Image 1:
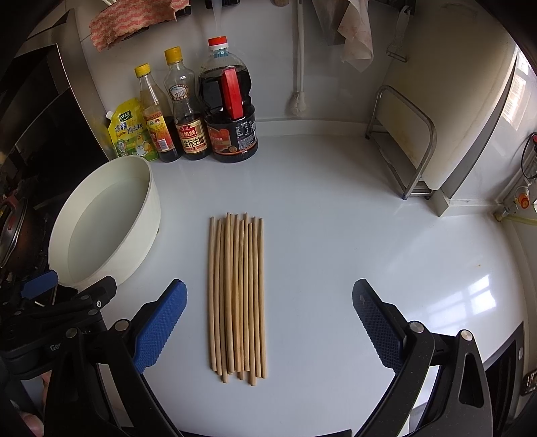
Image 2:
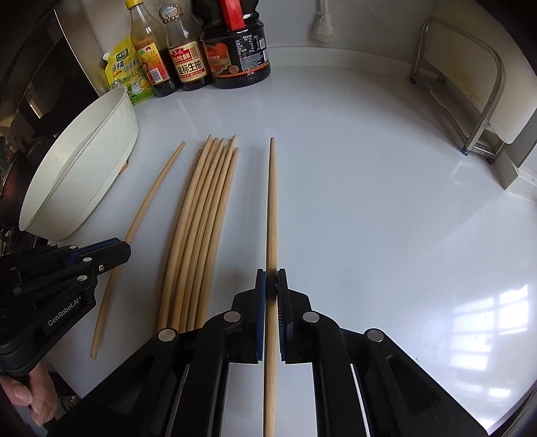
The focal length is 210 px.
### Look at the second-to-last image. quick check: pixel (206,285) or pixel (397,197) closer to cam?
pixel (206,285)

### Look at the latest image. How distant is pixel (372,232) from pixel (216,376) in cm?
14.9 centimetres

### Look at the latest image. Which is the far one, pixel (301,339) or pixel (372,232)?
pixel (372,232)

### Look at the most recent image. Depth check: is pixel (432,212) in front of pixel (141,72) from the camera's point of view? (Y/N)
Y

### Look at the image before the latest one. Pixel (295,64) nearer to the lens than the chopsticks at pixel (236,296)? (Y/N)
N

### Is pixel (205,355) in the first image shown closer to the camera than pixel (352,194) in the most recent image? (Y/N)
N

